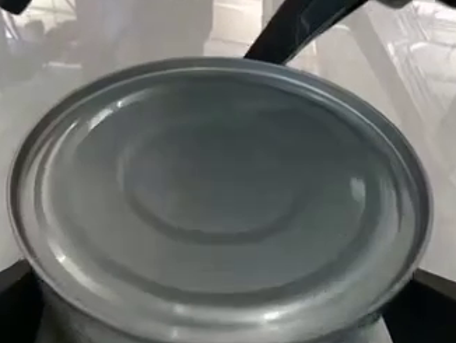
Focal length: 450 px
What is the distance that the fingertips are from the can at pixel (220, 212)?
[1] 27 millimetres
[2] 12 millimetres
1
